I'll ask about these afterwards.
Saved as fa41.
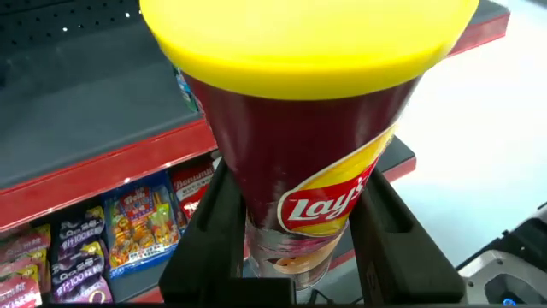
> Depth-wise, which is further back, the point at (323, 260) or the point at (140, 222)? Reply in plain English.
The point at (140, 222), by depth.
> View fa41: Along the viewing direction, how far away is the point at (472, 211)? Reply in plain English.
Maybe 129.1cm.
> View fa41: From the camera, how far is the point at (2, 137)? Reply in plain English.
I'd estimate 31.0cm.
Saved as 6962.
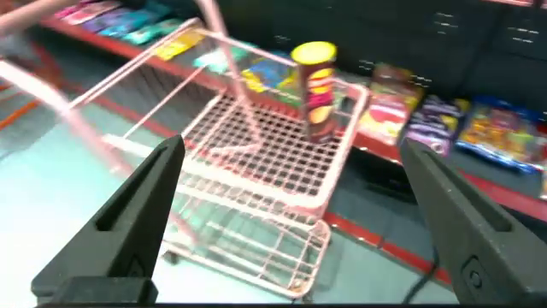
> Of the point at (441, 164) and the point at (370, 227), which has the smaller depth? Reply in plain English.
The point at (441, 164) sits closer.
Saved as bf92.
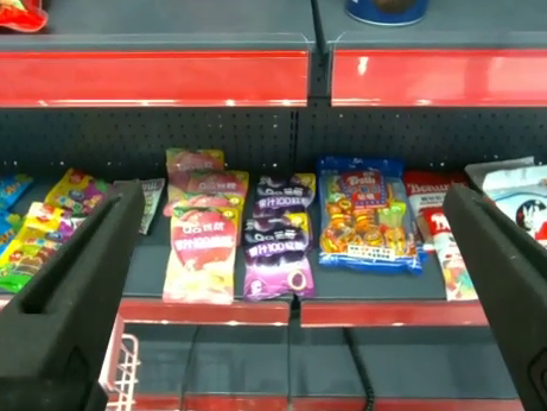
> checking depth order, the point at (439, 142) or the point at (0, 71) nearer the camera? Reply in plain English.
The nearer one is the point at (0, 71).
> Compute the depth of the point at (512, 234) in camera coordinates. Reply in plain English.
It's 9.9cm away.
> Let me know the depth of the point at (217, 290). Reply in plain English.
Roughly 59.8cm from the viewpoint.
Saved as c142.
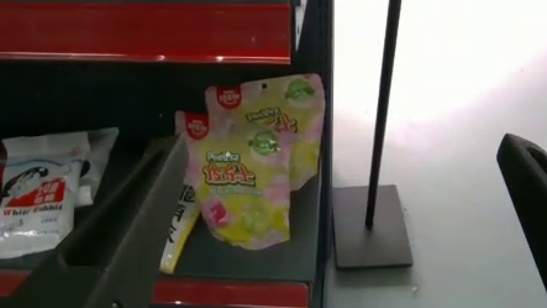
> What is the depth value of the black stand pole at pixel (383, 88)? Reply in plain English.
Its depth is about 84.9cm.
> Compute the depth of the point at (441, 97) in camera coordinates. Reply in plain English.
Estimated at 153.4cm.
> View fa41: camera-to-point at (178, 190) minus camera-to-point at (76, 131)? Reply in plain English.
Looks like 41.6cm.
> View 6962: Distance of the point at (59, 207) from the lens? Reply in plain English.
Approximately 131.1cm.
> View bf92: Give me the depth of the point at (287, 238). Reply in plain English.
The camera is 65.0cm from the point at (287, 238).
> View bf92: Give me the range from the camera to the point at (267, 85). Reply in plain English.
28.3cm from the camera.
